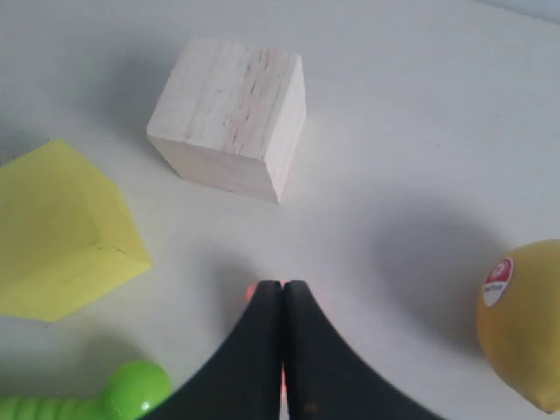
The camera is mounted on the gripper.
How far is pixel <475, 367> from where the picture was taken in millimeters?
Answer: Roughly 206 mm
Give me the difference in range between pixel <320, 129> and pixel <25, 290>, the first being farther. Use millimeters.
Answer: Roughly 69 mm
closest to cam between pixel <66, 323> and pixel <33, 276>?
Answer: Pixel <33, 276>
